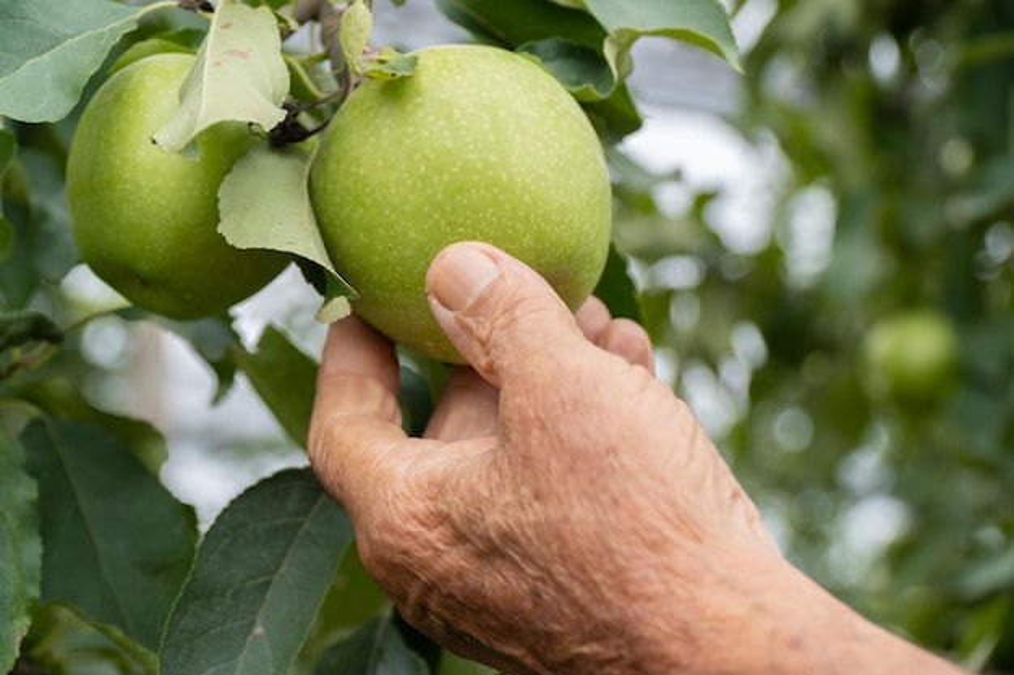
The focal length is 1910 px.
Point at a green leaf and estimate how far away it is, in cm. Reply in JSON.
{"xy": [106, 533], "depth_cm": 60.8}
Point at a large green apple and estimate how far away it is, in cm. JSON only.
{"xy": [460, 182], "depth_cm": 52.0}
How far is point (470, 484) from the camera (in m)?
0.482
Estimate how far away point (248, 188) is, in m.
0.526
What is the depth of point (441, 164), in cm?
51.9
